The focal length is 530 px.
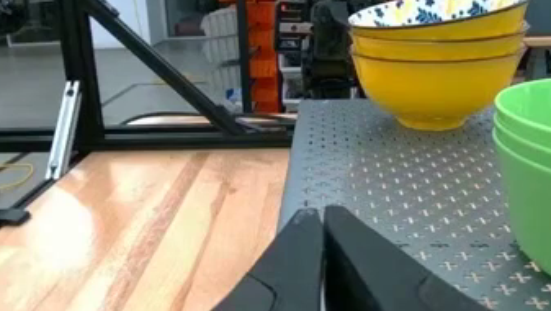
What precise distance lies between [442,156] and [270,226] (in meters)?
0.25

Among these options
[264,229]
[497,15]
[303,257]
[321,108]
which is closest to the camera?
[303,257]

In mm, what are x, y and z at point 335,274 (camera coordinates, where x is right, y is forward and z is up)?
(10, 86, -19)

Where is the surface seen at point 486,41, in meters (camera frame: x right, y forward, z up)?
(0.138, 0.348, 0.075)

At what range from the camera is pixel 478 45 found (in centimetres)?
34.8

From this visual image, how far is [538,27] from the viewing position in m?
2.36

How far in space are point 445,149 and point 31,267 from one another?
1.259 ft

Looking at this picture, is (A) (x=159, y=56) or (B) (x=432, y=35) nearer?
(B) (x=432, y=35)

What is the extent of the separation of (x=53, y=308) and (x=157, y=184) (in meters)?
0.27

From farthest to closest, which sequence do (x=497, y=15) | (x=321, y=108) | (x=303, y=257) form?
1. (x=321, y=108)
2. (x=497, y=15)
3. (x=303, y=257)

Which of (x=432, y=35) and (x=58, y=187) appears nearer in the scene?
(x=432, y=35)

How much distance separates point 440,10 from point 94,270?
0.38 metres

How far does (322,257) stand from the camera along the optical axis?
84mm

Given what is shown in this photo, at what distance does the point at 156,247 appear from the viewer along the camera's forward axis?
0.52m

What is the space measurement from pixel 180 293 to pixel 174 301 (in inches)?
0.44

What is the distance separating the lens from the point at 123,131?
0.84 m

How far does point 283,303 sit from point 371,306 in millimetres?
12

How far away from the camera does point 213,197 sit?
633 millimetres

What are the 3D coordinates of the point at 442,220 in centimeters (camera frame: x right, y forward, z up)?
(7.9, 25.4, -3.0)

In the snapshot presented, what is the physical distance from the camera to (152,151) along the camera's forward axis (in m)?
0.81

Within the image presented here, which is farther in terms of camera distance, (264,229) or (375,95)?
(264,229)

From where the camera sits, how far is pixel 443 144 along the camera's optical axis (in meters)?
0.36

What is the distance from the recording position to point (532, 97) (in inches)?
9.12
